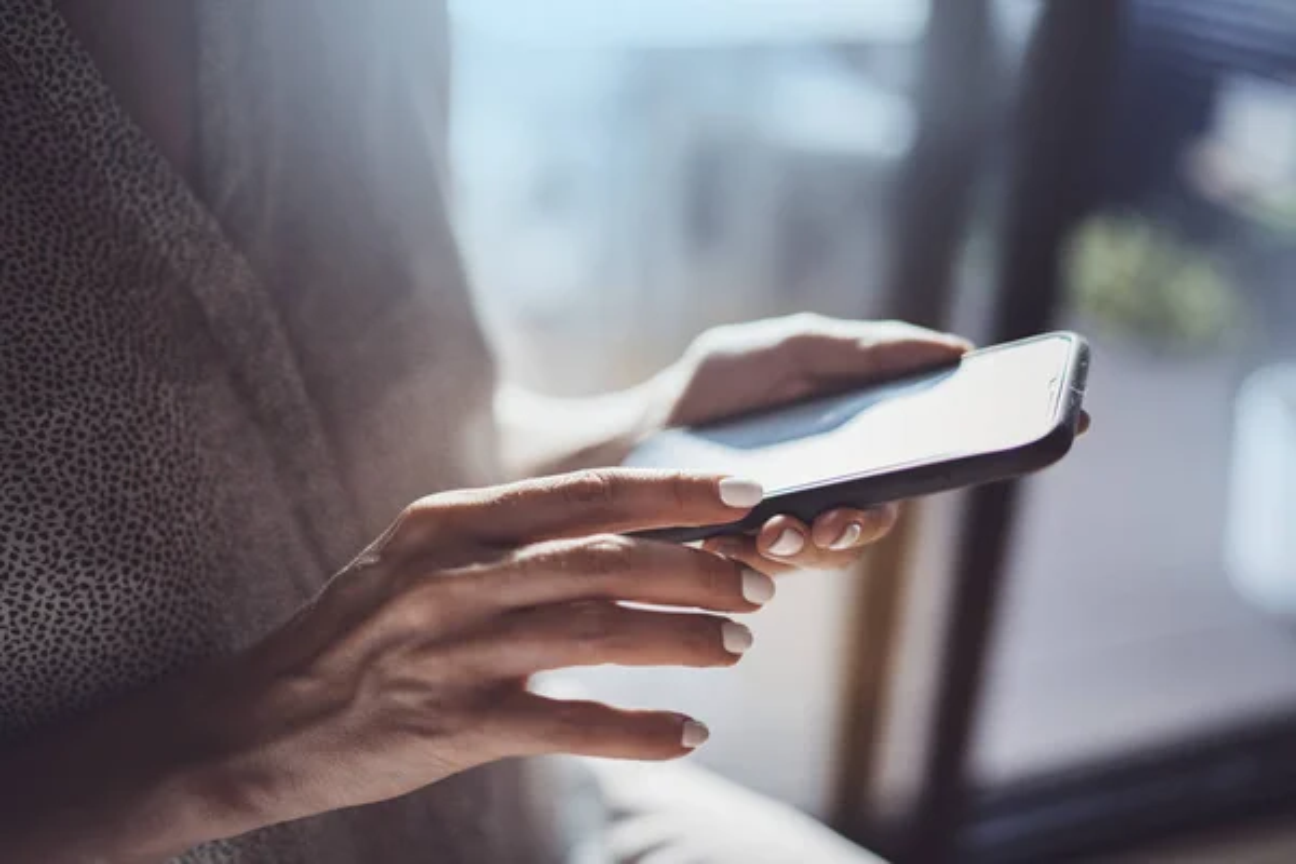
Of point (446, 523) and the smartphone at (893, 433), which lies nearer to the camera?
Point (446, 523).

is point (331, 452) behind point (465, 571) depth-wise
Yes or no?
Yes.

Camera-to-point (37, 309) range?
45 cm.

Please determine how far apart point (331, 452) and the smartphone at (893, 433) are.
16 cm.

